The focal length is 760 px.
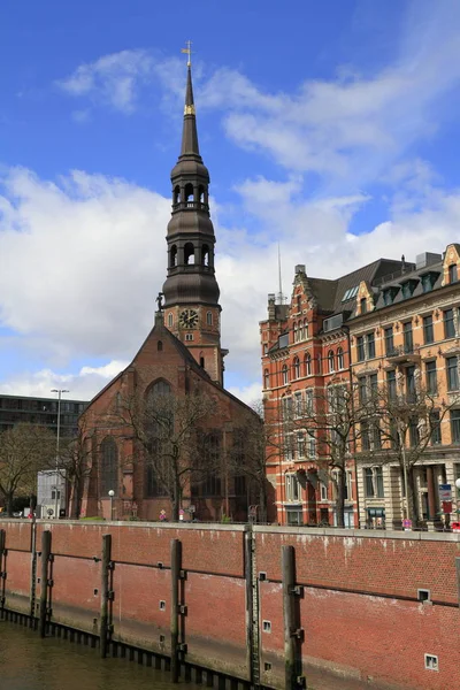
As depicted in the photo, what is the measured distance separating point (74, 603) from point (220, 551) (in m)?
14.7

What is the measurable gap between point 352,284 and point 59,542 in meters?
32.9

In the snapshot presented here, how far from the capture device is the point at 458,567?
21938 millimetres

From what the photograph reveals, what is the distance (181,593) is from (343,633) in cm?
1045

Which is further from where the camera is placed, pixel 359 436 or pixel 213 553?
pixel 359 436

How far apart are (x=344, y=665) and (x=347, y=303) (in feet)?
130

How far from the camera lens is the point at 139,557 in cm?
3828

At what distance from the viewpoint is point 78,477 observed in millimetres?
79125

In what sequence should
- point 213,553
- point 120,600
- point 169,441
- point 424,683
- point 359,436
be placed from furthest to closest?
point 169,441 → point 359,436 → point 120,600 → point 213,553 → point 424,683

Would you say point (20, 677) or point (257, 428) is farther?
point (257, 428)

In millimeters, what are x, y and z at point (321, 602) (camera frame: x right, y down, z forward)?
(3285, 9236, 27297)

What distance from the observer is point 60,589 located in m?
45.1

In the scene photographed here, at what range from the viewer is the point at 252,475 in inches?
2849

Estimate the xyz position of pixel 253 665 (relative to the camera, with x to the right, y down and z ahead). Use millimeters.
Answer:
(923, 12537, 29734)

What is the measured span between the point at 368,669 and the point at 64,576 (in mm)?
24815

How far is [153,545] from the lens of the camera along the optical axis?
37500 millimetres

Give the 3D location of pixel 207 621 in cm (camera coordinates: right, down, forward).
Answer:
(-96, 1187, 3259)

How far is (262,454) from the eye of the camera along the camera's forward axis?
63.5m

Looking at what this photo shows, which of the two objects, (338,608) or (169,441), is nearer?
(338,608)

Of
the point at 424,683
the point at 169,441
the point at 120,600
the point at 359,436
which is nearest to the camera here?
the point at 424,683

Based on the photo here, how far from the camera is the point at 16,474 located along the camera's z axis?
79.8 m

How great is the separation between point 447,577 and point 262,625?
381 inches

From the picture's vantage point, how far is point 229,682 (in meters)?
30.6
